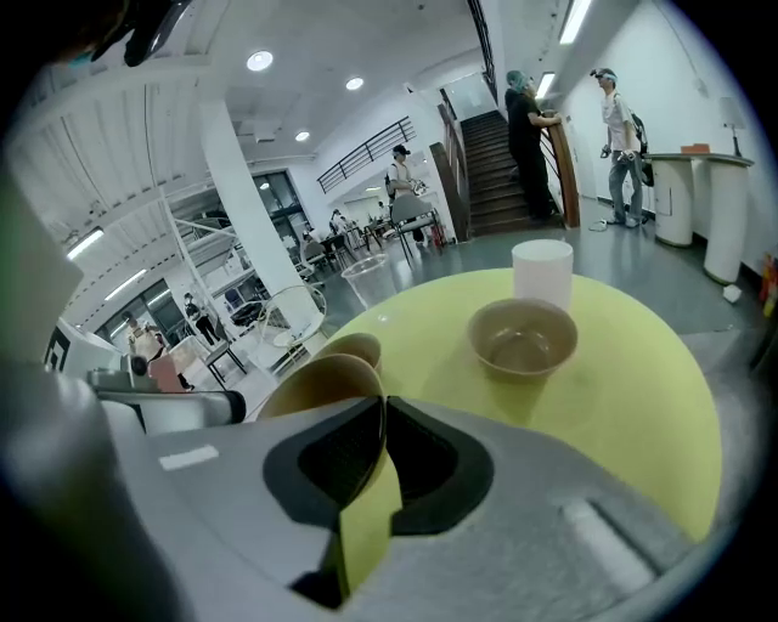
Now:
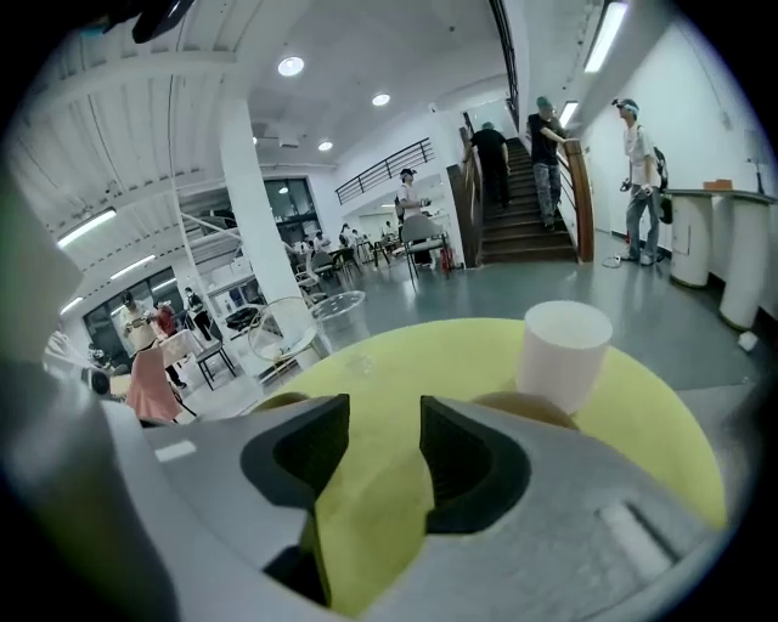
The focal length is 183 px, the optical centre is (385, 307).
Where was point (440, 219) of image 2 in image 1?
[428, 197]
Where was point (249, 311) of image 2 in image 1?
[253, 306]
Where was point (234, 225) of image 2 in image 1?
[227, 224]
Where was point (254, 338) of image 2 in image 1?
[261, 332]
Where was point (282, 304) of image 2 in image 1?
[286, 294]
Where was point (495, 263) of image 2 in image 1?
[485, 235]
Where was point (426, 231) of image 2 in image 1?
[415, 210]
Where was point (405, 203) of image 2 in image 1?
[395, 183]
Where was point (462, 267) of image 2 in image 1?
[454, 242]
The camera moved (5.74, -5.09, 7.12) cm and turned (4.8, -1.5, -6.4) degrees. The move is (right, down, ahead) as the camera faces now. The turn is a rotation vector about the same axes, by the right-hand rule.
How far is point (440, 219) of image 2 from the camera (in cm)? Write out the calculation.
Match in image 1: (428, 197)
Lens distortion: too large to triangulate
Estimated depth ≈ 226.4 cm
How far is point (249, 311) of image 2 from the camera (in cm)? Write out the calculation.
Match in image 1: (253, 306)
Lens distortion: too large to triangulate
Estimated depth ≈ 150.6 cm
